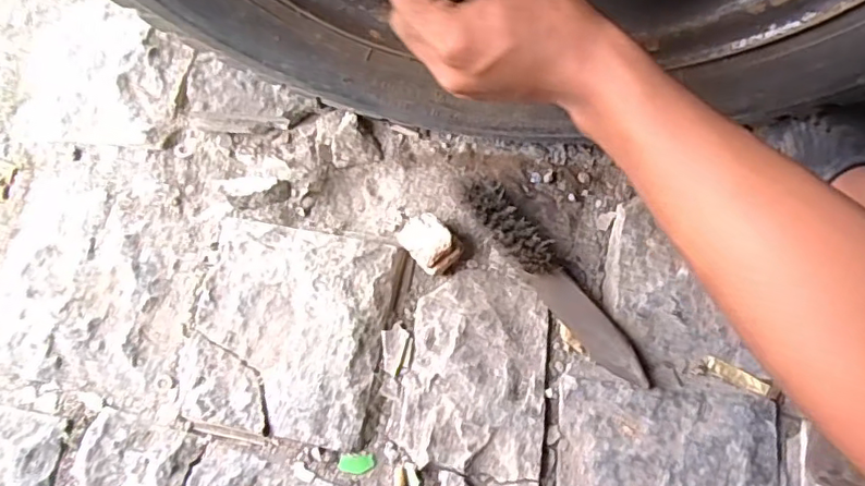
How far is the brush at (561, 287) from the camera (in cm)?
53.2
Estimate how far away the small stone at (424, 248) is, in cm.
55.5
